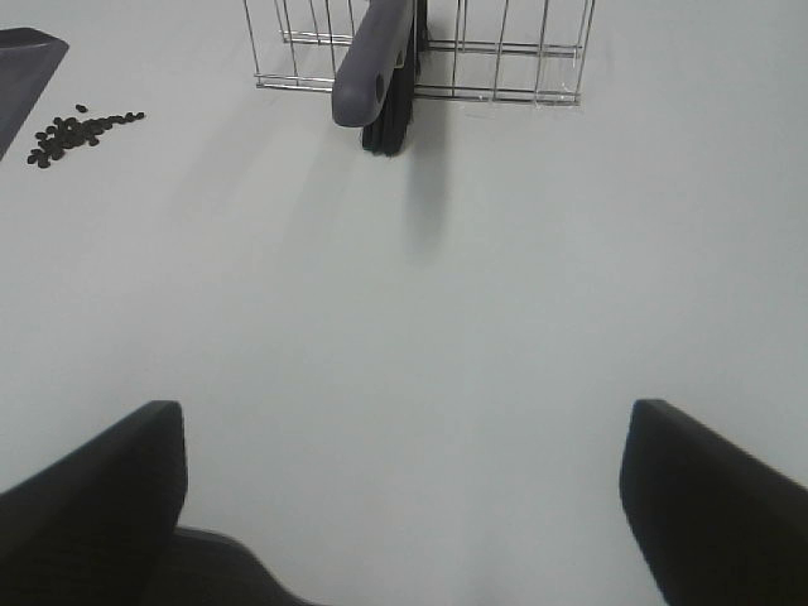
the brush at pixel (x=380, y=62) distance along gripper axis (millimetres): 296
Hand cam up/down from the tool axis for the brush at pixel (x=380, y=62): up
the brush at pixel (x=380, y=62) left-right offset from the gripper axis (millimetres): 8 to the left
